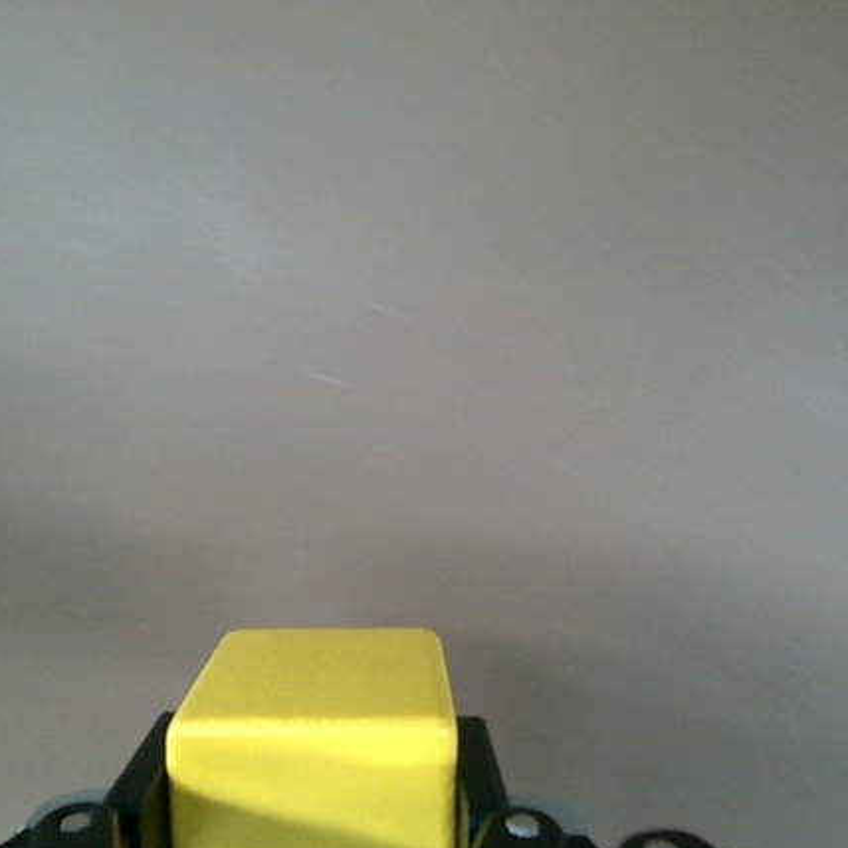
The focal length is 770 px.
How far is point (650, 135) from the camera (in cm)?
27.7
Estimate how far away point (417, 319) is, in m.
0.290
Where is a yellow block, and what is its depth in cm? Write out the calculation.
Pixel: (314, 738)
Edge pixels: (171, 790), (454, 790)
Size in pixels = 454 - 171 = 283 px
Physical size ~ 4.9 cm
Distance = focal length * physical size / size in pixels = 770 * 4.9 / 283 = 13.3 cm
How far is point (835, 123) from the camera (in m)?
0.273
